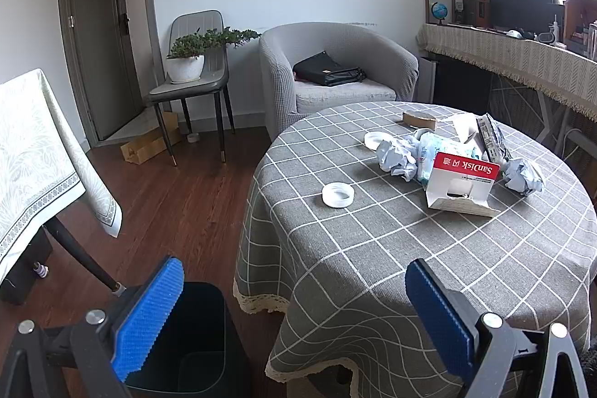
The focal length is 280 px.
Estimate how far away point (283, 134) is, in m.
0.419
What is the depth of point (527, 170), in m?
0.226
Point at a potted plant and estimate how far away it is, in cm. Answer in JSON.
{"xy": [191, 60], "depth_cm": 130.7}
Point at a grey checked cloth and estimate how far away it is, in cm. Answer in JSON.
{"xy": [385, 243], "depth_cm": 21.8}
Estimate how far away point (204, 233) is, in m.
1.009
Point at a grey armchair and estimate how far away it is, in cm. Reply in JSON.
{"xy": [344, 38], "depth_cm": 145.1}
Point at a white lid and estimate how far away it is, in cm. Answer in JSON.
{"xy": [339, 194], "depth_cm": 28.1}
